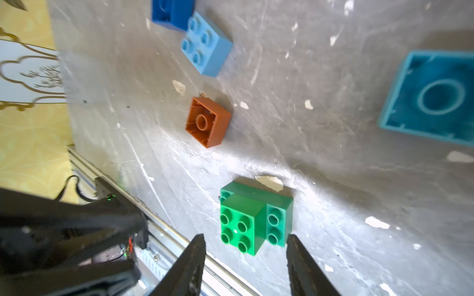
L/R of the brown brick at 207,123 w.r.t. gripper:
Left
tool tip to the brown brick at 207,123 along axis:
7.6 cm
